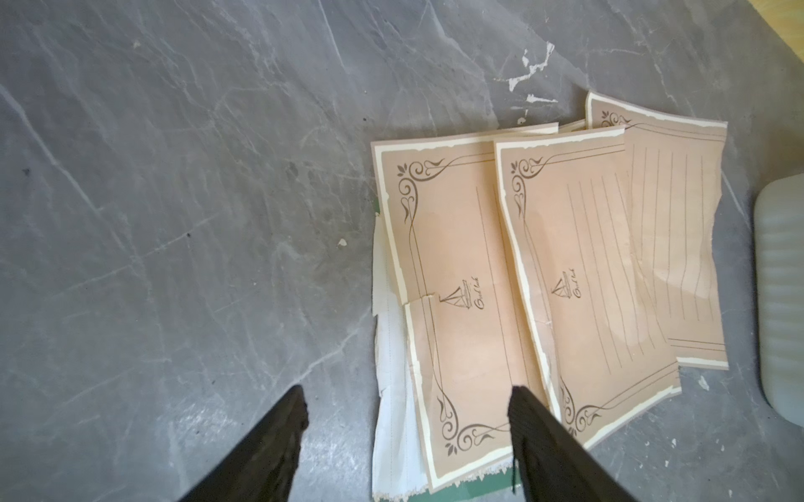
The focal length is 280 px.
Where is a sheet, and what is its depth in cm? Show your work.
Location: (612, 368)
Edge pixels: (555, 135), (621, 425)
Size in the image = √((621 − 555)² + (425 − 135)²) = 297 px
Real size ≈ 18.4 cm
Distance from the camera = focal length × real size ÷ size in the image = 280 × 18.4 ÷ 297 = 17.3 cm
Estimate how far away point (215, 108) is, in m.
0.148
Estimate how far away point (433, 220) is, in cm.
17.0
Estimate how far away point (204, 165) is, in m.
0.145
